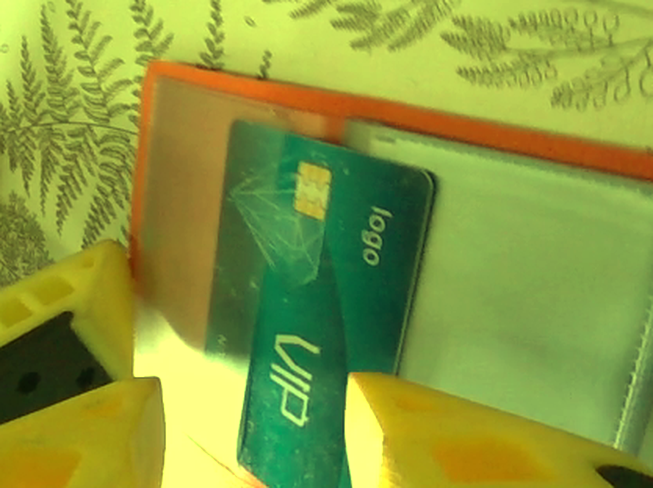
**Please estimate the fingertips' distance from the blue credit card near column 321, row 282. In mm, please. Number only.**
45

